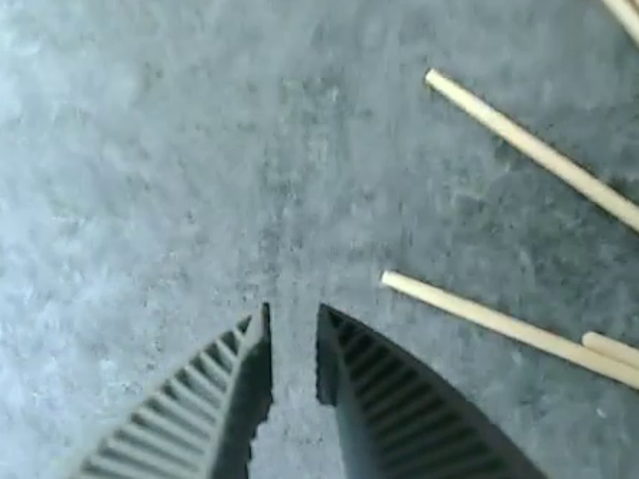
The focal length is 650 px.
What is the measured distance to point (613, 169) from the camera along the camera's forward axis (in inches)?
8.49

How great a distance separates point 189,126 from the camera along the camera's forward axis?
245 mm

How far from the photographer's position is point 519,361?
0.698 ft

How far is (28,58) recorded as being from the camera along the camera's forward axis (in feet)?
0.86

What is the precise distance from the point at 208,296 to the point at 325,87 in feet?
0.29

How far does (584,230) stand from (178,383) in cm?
15.7

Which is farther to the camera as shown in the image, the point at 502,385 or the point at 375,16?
the point at 375,16

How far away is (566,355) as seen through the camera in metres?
0.21

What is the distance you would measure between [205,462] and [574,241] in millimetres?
164

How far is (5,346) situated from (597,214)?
217 mm

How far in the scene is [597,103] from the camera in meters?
0.22

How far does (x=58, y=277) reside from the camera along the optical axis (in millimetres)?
247

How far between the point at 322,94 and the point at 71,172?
101 millimetres

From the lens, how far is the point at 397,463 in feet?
0.29

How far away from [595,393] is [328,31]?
155 millimetres

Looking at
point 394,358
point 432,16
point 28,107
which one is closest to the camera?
point 394,358

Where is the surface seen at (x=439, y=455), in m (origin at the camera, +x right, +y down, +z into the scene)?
(0.016, 0.029, 0.090)

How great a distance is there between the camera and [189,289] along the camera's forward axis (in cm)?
23.7

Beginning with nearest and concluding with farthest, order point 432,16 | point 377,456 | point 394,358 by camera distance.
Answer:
point 377,456 < point 394,358 < point 432,16

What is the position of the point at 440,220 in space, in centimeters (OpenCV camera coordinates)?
(4.2, -0.7, 22.4)

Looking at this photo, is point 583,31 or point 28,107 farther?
point 28,107

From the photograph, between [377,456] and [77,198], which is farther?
[77,198]

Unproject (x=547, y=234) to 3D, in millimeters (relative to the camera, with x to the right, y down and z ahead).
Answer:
(76, -2, 217)
